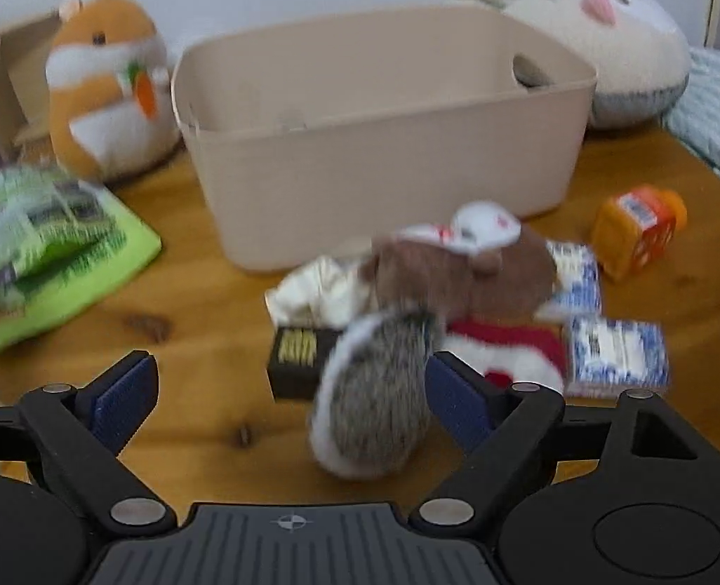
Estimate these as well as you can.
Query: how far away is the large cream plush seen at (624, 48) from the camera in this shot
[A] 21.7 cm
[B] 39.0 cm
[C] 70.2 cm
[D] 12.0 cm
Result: B
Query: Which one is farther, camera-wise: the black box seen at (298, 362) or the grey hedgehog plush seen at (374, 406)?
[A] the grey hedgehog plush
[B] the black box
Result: B
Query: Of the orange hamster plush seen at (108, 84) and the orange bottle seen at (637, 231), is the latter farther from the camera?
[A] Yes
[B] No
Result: B
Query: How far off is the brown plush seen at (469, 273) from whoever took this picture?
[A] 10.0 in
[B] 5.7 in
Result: A
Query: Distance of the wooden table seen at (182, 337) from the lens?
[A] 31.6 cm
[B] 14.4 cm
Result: A
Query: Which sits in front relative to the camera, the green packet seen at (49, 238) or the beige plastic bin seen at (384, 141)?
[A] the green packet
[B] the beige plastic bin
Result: B
